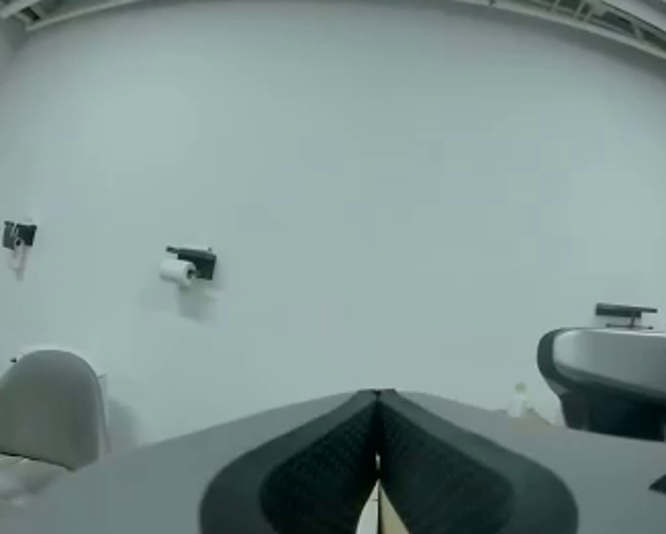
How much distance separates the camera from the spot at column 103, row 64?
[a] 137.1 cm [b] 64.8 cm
a
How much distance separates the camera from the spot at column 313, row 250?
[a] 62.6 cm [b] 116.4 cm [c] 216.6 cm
b
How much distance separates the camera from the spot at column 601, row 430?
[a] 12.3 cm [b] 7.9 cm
a
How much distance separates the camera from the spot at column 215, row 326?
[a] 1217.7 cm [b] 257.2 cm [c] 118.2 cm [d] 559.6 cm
c
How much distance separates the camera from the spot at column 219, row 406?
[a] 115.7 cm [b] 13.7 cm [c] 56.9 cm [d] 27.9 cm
a
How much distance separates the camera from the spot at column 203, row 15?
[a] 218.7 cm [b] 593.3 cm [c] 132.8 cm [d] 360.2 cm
c
